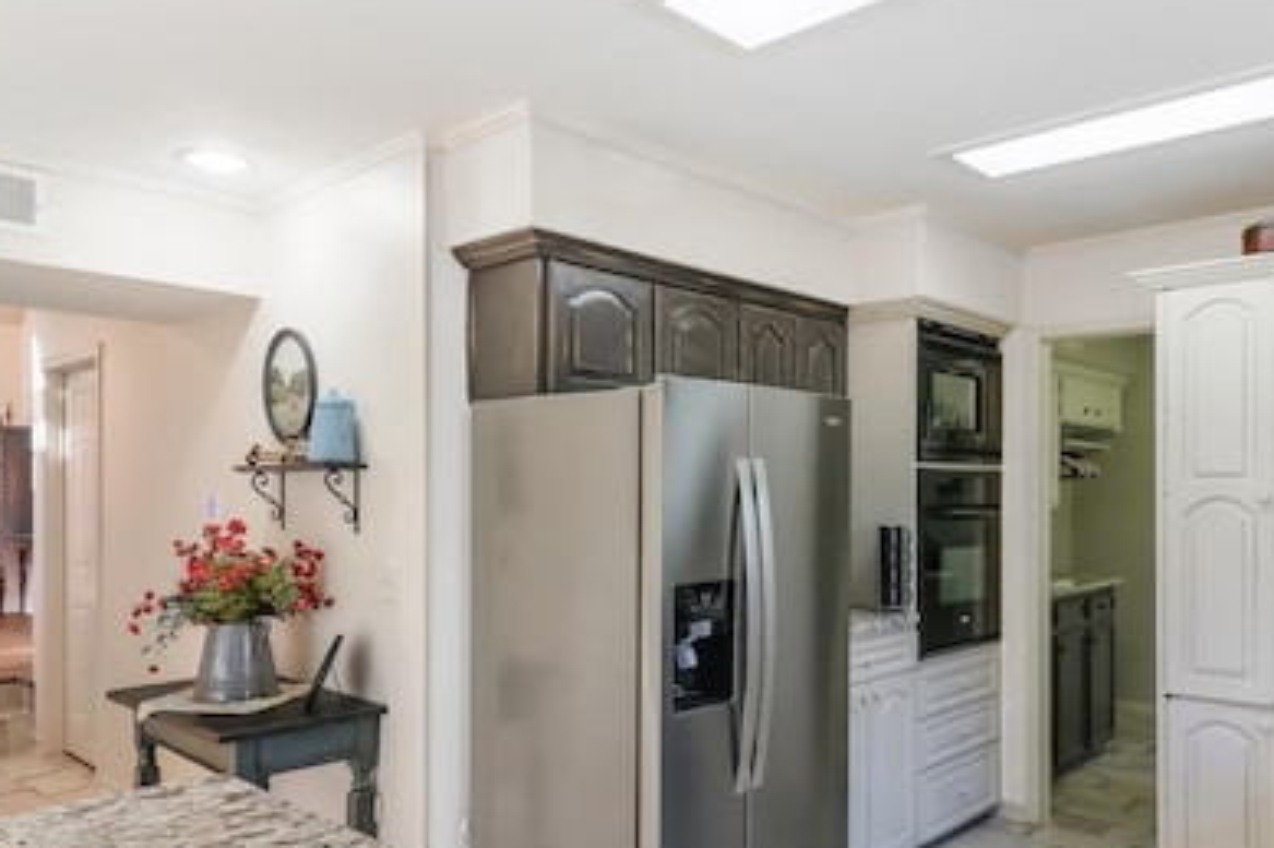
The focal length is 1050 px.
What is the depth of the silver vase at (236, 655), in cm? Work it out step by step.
Edges: (236, 621), (236, 701)
Real span ≈ 25.1 cm
Span in the image = 701 - 621 = 80 px
Depth = focal length × real span / span in the image = 1050 × 25.1 / 80 = 329.4 cm
